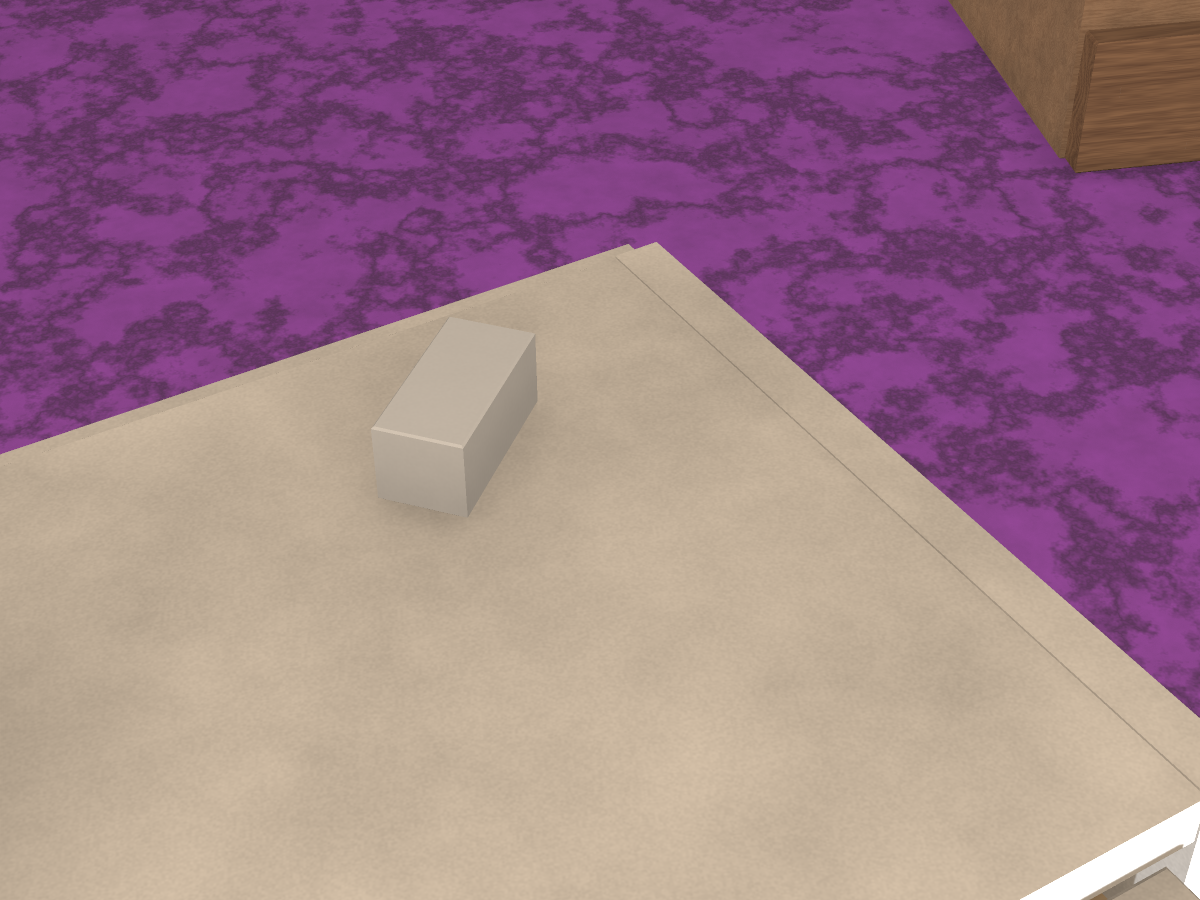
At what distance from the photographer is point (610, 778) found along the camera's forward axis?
13.09 inches

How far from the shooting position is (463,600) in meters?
0.367

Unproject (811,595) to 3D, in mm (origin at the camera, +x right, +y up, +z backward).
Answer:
(41, -28, -368)

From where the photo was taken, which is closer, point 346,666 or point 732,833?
point 732,833

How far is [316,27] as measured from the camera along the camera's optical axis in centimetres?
323.3

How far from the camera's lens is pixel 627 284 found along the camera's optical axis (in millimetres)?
451

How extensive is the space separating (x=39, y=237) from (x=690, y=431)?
2.482 m

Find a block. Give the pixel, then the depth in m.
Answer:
[455,416], 0.381 m

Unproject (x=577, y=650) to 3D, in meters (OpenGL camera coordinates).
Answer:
(-0.004, -0.038, -0.357)

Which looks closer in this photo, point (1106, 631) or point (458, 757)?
point (458, 757)

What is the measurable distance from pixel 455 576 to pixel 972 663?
0.101 m

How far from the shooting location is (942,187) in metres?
2.818

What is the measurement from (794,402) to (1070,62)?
252.4cm

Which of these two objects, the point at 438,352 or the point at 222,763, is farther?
the point at 438,352

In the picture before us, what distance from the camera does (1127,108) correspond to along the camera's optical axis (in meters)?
2.785

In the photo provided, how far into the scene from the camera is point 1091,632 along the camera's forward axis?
0.359 m

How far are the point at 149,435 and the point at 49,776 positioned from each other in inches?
3.76

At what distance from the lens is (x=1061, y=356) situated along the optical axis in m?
2.490
